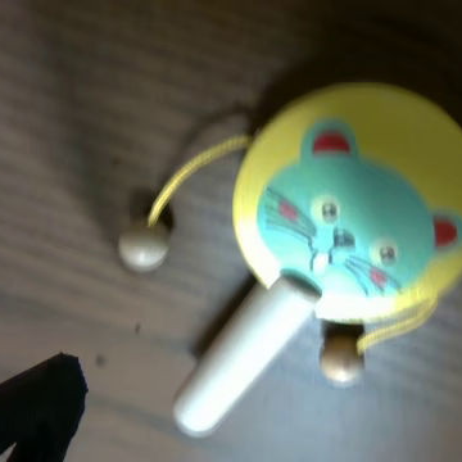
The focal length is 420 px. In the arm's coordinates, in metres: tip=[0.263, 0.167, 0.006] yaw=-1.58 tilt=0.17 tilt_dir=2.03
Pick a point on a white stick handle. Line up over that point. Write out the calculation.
White stick handle: at (275, 312)
Spot straight below the gripper: (277, 357)
Offset right in the picture ≈ -0.001 m
Offset up in the picture ≈ 0.013 m
Picture right, in the arm's axes = (cos(yaw), sin(yaw)) = (cos(-1.58), sin(-1.58)) = (-0.009, -1.000)
Picture up, in the arm's axes = (-sin(yaw), cos(yaw)) = (1.000, -0.009)
Move = offset right × picture right + offset up × picture up = -0.001 × (-0.009, -1.000) + 0.013 × (1.000, -0.009) = (0.013, 0.001) m
New position = tip + move = (0.263, 0.167) + (0.013, 0.001) = (0.276, 0.168) m
Length of the move = √(0.013² + 0.001²) = 0.013 m
Lined up already (within 0.02 m)? 0.013 < 0.02, so yes
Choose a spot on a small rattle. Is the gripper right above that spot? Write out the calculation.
Small rattle: at (363, 196)
Spot straight below the gripper: (277, 357)
Offset right in the picture ≈ 0.016 m
Offset up in the picture ≈ 0.042 m
Picture right, in the arm's axes = (cos(yaw), sin(yaw)) = (cos(-1.58), sin(-1.58)) = (-0.009, -1.000)
Picture up, in the arm's axes = (-sin(yaw), cos(yaw)) = (1.000, -0.009)
Move = offset right × picture right + offset up × picture up = 0.016 × (-0.009, -1.000) + 0.042 × (1.000, -0.009) = (0.042, -0.016) m
New position = tip + move = (0.263, 0.167) + (0.042, -0.016) = (0.305, 0.151) m
Length of the move = √(0.042² + (-0.016)²) = 0.045 m
Lined up (within 0.02 m)? 0.045 ≥ 0.02, so no
